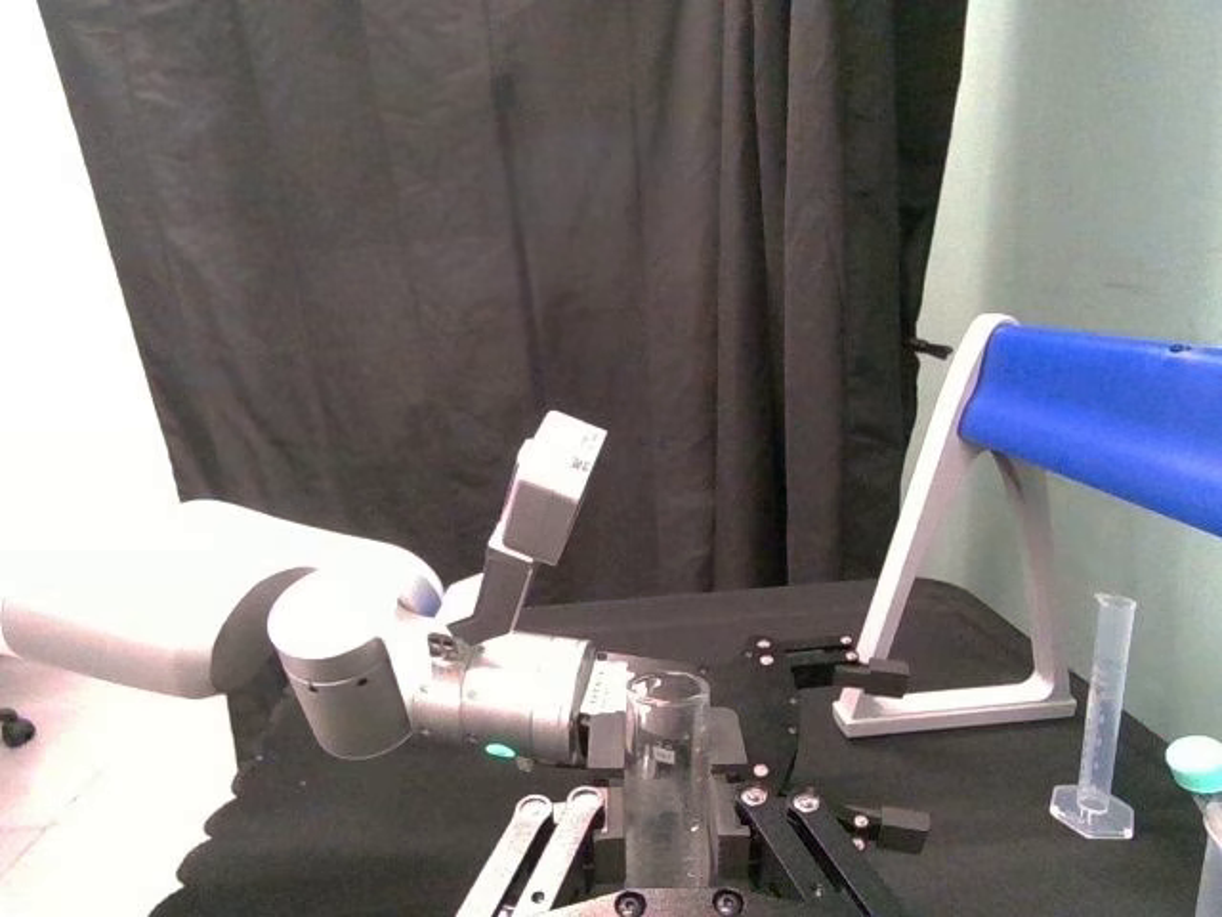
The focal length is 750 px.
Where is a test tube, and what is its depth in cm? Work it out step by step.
Pixel: (669, 841)
Endpoints: (625, 780), (709, 780)
Size in pixels = 709 - 625 = 84 px
Physical size: about 1.7 cm
Distance = focal length * physical size / size in pixels = 750 * 1.7 / 84 = 15.2 cm
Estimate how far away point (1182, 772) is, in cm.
30.8
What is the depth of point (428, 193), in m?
1.12
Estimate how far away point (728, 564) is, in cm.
104.1
